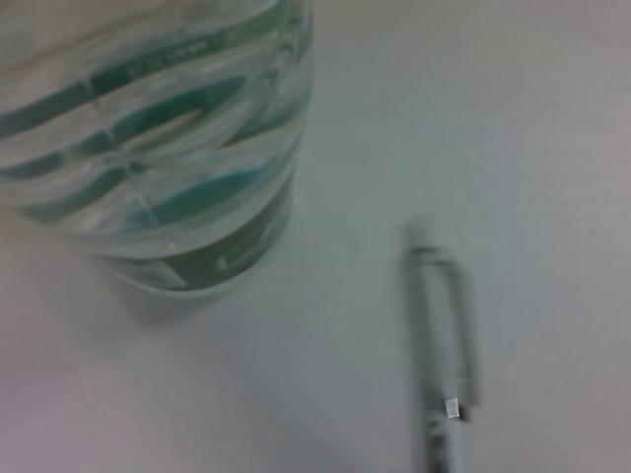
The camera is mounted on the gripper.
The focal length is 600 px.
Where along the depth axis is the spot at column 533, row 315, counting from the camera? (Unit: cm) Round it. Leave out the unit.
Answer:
20
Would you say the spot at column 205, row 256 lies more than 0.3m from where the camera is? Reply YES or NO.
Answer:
NO
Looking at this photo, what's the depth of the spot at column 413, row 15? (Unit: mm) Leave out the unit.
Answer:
219
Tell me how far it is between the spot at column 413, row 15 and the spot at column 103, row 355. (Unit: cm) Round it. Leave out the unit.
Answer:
16
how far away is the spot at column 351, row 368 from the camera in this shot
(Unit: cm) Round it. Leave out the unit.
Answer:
19
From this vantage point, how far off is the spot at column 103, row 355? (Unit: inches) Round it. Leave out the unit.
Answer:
7
